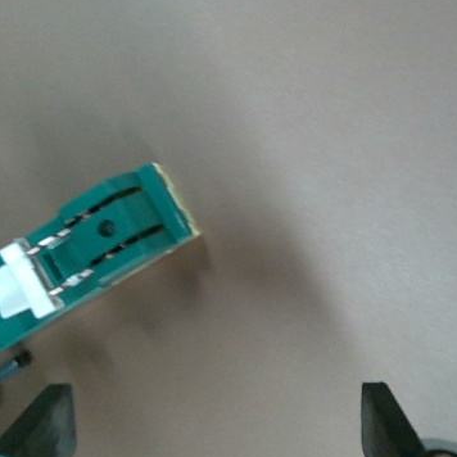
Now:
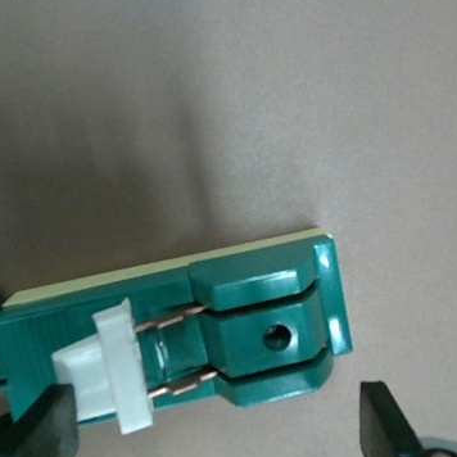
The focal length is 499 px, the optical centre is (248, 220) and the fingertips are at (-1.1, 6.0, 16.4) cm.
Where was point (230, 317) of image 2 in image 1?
[76, 225]
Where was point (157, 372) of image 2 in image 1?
[57, 280]
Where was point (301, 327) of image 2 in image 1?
[119, 216]
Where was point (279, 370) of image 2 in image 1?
[116, 248]
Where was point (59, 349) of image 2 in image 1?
out of view
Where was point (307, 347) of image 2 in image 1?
[128, 227]
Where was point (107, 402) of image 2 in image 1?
[22, 302]
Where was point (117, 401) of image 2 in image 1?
[28, 299]
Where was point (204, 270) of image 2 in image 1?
[68, 206]
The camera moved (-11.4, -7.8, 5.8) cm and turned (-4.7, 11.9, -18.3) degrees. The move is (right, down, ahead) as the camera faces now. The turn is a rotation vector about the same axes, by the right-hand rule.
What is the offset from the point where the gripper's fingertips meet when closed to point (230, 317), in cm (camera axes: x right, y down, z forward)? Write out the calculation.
Same point in image 1: (76, 225)
Lens distortion: small
Without the rotation = (76, 225) rotated by (4.7, -11.9, 18.3) degrees = (-36, 105)
Parallax in x = -36 - 230 = -266 px
Pixels from centre = -36 - 248 = -284 px
Depth = (focal length * move right - pixels from centre * move ahead) / parallax = (499 * (-11.4) - (-284) * 5.8) / (-266) = (-5688.6 - (-1647.2)) / (-266) = -4041.4 / (-266) = 15.2 cm
Right of the camera = (x - centre x) * depth / focal length = (230 - 248) * 15.2 / 499 = -0.5 cm
Down from the camera = (y - centre y) * depth / focal length = (317 - 220) * 15.2 / 499 = 3.0 cm
Offset = (right, down, depth) - fingertips = (-0.5, 3.0, 15.2) - (-1.1, 6.0, 16.4) = (0.6, -3.0, -1.2) cm
Between the fingers? no
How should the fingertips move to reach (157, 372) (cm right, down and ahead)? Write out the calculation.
Same point in image 1: (57, 280)
Lens distortion: small
Without the rotation = (57, 280) rotated by (4.7, -11.9, 18.3) degrees = (-76, 156)
Parallax in x = -76 - 157 = -233 px
Pixels from centre = -76 - 248 = -324 px
Depth = (focal length * move right - pixels from centre * move ahead) / parallax = (499 * (-11.4) - (-324) * 5.8) / (-233) = (-5688.6 - (-1879.2)) / (-233) = -3809.4 / (-233) = 16.3 cm
Right of the camera = (x - centre x) * depth / focal length = (157 - 248) * 16.3 / 499 = -3.0 cm
Down from the camera = (y - centre y) * depth / focal length = (372 - 220) * 16.3 / 499 = 5.0 cm
Offset = (right, down, depth) - fingertips = (-3.0, 5.0, 16.3) - (-1.1, 6.0, 16.4) = (-1.9, -1.0, -0.1) cm
Between the fingers? yes
